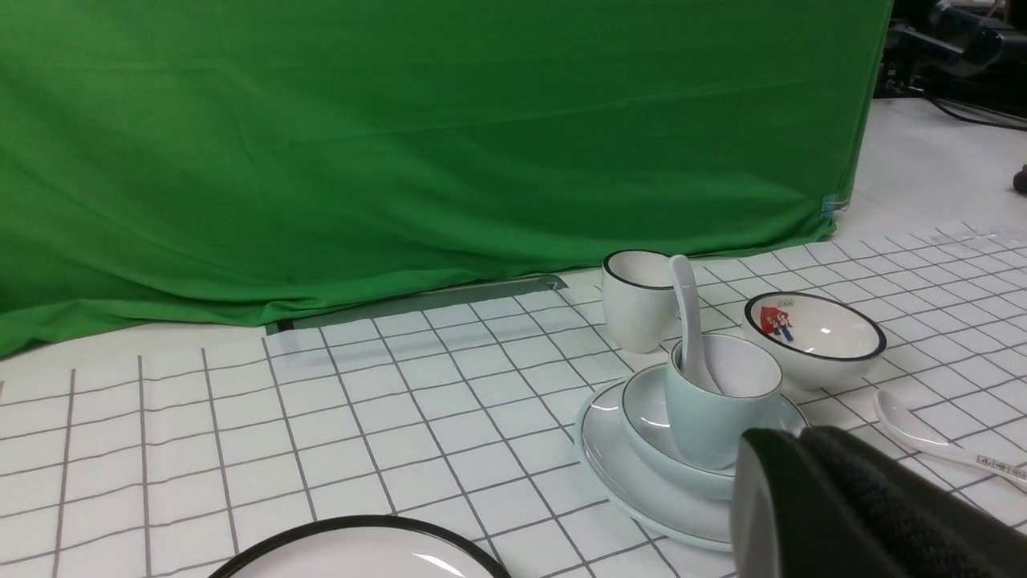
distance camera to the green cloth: 61.4 cm.
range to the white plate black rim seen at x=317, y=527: 41.8 cm.
